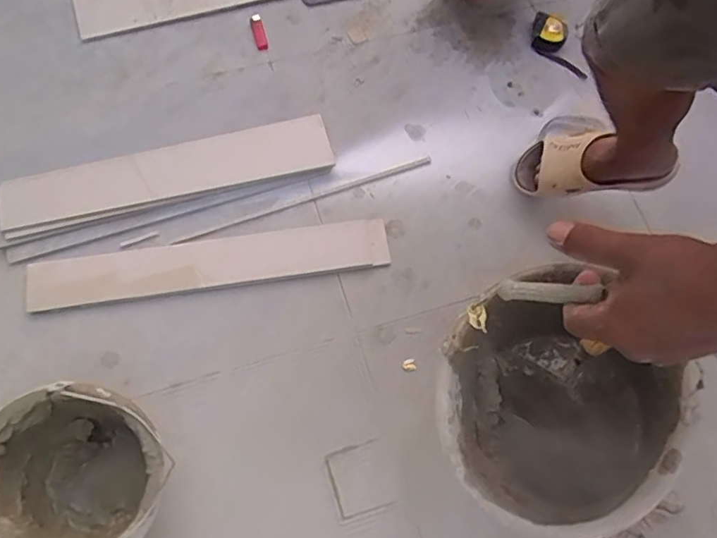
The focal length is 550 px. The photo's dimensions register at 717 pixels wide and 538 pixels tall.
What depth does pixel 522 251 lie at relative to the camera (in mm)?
1011

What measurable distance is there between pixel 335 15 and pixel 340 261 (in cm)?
58.6

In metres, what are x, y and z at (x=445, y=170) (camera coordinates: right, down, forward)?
(0.170, -0.193, 1.088)

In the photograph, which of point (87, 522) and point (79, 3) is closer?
point (87, 522)

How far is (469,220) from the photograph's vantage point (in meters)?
1.050

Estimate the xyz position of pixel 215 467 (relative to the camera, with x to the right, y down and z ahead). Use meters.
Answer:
(-0.228, 0.317, 0.879)

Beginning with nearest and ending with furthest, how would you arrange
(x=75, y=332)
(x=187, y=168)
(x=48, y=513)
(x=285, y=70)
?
(x=48, y=513), (x=75, y=332), (x=187, y=168), (x=285, y=70)

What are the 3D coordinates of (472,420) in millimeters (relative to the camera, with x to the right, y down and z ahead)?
(142, 188, 682)

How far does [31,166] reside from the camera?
3.554 ft

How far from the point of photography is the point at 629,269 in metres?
0.340

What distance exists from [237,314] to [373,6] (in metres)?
0.760

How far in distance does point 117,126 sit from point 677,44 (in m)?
0.950

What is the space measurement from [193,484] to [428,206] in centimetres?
63.4

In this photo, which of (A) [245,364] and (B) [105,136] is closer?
(A) [245,364]

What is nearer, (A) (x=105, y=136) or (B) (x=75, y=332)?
(B) (x=75, y=332)

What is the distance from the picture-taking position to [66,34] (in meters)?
1.161

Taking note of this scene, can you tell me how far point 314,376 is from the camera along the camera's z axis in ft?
3.084

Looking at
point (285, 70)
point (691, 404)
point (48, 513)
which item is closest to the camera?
point (691, 404)

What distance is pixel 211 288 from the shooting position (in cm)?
97.3

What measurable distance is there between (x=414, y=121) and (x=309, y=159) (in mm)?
228

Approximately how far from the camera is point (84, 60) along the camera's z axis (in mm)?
1158

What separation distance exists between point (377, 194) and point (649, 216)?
54.8 cm

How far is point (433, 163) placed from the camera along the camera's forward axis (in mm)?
1092
